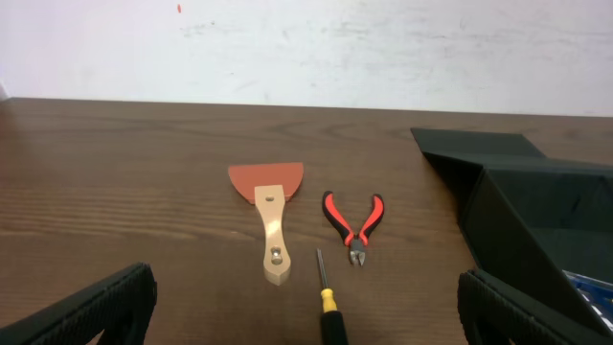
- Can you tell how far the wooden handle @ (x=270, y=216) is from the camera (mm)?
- It's 336 millimeters away.
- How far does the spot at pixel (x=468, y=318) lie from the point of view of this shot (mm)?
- Estimated at 90 millimeters.
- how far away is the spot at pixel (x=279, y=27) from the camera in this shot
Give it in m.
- Roughly 0.534 meters from the viewpoint.
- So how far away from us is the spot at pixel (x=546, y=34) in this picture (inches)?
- Its depth is about 21.1 inches.
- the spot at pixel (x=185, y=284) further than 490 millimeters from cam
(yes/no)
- No.
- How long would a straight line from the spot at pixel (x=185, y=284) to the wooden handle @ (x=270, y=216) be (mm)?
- Estimated: 105 millimeters.
